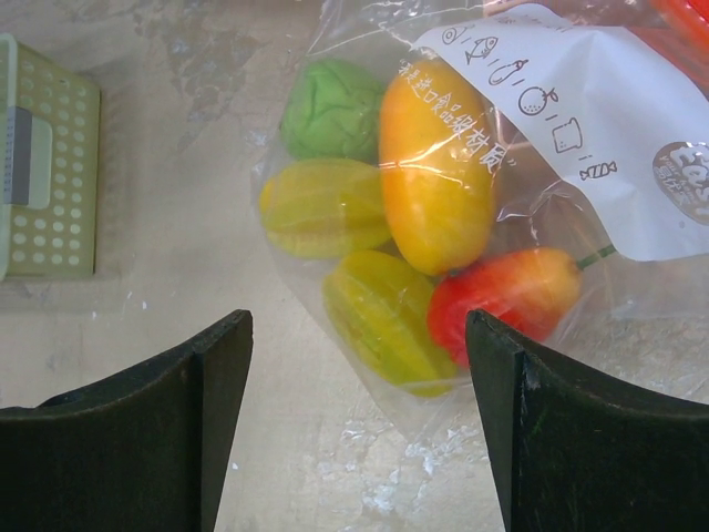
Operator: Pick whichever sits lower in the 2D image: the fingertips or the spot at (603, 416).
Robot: The spot at (603, 416)
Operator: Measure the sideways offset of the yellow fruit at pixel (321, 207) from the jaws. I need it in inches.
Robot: 0.9 inches to the left
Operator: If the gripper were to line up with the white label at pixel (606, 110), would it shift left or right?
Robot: Right
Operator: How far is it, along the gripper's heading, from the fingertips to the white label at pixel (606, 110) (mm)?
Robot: 43 millimetres
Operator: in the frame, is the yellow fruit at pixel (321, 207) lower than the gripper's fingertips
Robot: No
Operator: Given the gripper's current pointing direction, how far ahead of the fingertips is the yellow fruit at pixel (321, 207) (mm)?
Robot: 106 millimetres
